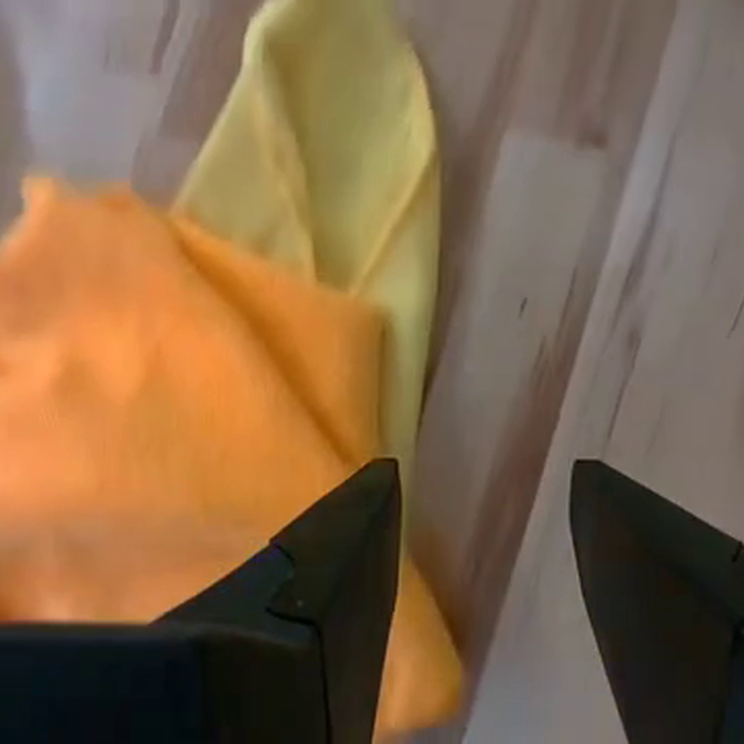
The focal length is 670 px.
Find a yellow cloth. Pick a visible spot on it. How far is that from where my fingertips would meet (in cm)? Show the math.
Where the fingertips would meet: pixel (494, 496), depth ≈ 11.0 cm
Yellow cloth: pixel (335, 153), depth ≈ 23.3 cm
Forward = object depth - fingertip depth = 23.3 - 11.0 = 12.3 cm
Right of the fingertips ≈ -4.4 cm
Down from the fingertips ≈ -9.8 cm
Distance = √(forward² + right² + down²) = √(12.3² + (-4.4)² + (-9.8)²) = 16.3 cm
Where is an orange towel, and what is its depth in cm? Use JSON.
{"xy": [120, 422], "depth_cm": 20.3}
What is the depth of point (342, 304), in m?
0.219
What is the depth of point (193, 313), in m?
0.209
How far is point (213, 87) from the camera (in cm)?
24.8
